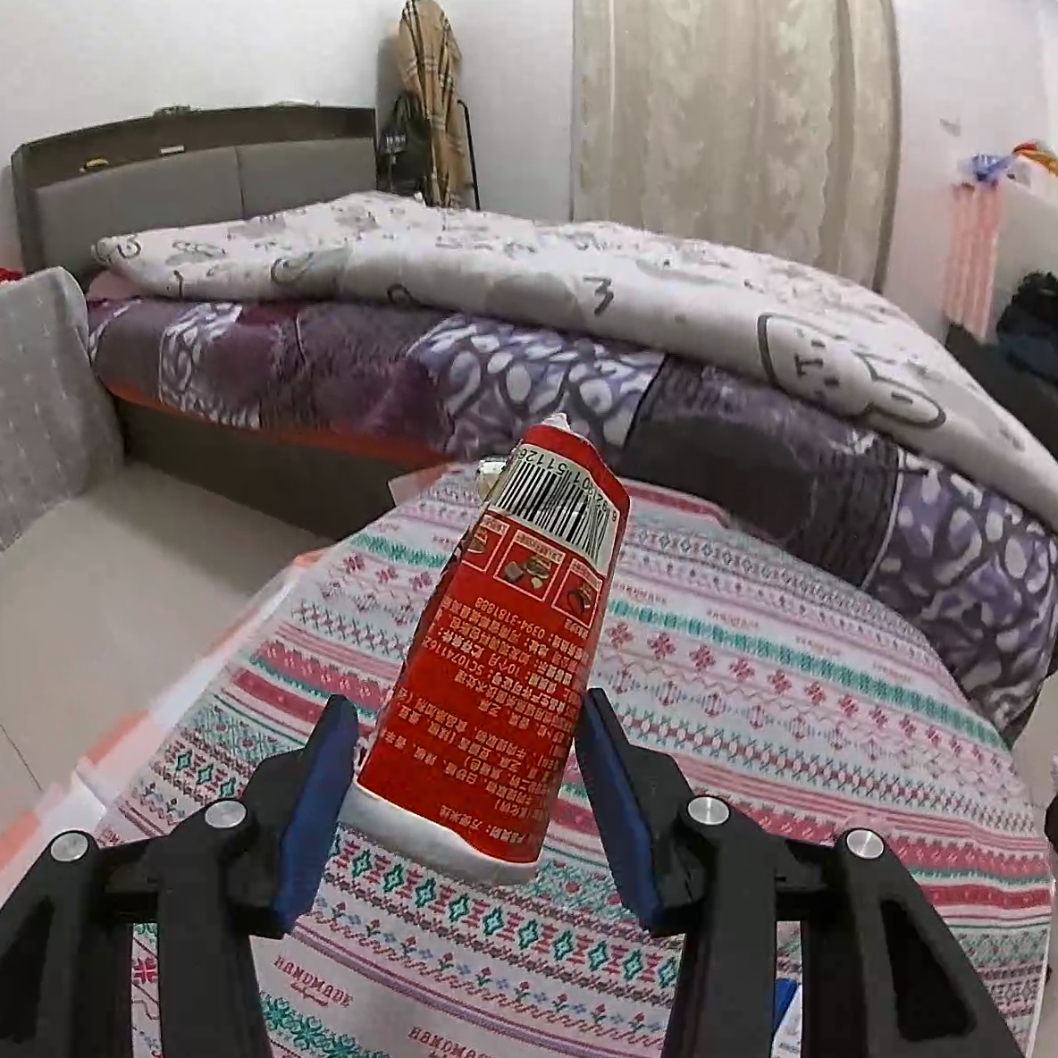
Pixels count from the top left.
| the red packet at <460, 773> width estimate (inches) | 1.3 |
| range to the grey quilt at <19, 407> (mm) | 824 |
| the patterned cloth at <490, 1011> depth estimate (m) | 0.188 |
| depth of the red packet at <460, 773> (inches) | 3.7 |
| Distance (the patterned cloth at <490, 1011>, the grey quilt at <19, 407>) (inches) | 49.6 |
